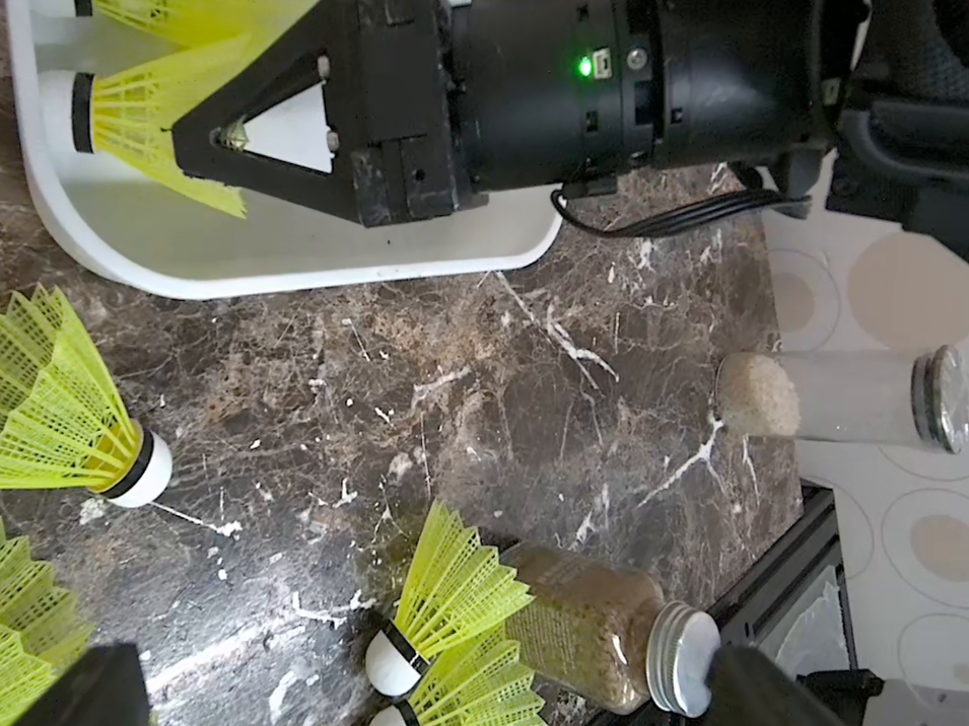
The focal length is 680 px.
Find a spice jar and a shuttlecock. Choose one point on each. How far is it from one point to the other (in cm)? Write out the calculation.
Spice jar: pixel (624, 644), depth ≈ 31.0 cm
Shuttlecock: pixel (462, 598), depth ≈ 31.1 cm
Gap across the image ≈ 7.7 cm
Depth gap = 31.1 − 31.0 = 0.1 cm
Total distance = √(gap across the image² + depth gap²) = √(7.7² + 0.1²) = 7.7 cm
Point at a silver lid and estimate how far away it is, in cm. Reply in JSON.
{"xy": [942, 400], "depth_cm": 44.8}
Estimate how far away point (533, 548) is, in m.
0.380
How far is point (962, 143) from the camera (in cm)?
15.2
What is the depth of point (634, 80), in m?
0.188
